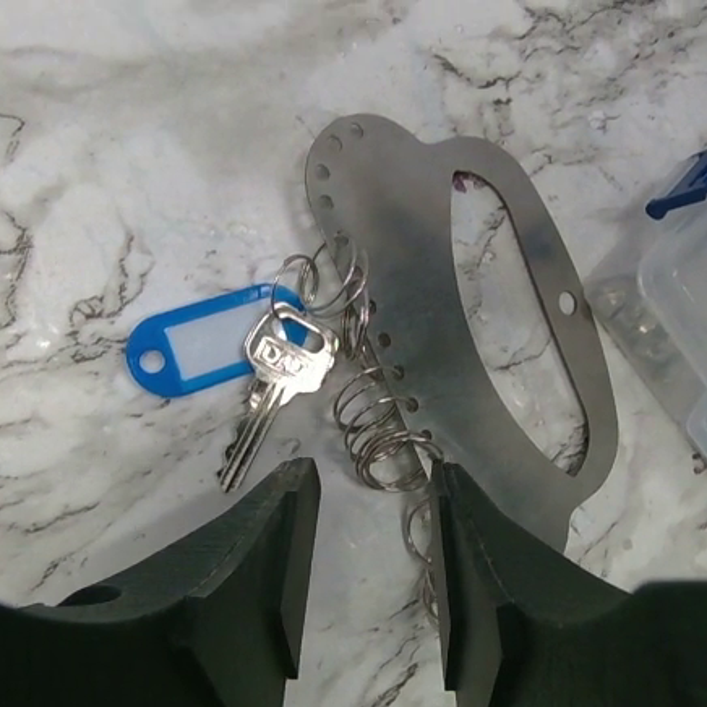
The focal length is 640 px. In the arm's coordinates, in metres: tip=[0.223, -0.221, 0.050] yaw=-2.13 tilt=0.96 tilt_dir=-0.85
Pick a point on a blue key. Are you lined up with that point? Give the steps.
Blue key: pixel (263, 398)
Spot straight below the gripper: (327, 465)
Error right in the image ≈ -0.018 m
Error up in the image ≈ 0.019 m
Image right, in the arm's axes = (cos(yaw), sin(yaw)) = (cos(-2.13), sin(-2.13)) = (-0.531, -0.848)
Image up, in the arm's axes = (-sin(yaw), cos(yaw)) = (0.848, -0.531)
Move = error right × image right + error up × image up = -0.018 × (-0.531, -0.848) + 0.019 × (0.848, -0.531) = (0.026, 0.005) m
Goal = tip + move = (0.223, -0.221) + (0.026, 0.005) = (0.249, -0.216) m
Distance to move = √(0.026² + 0.005²) = 0.026 m
Lined up (within 0.02 m)? 0.026 ≥ 0.02, so no
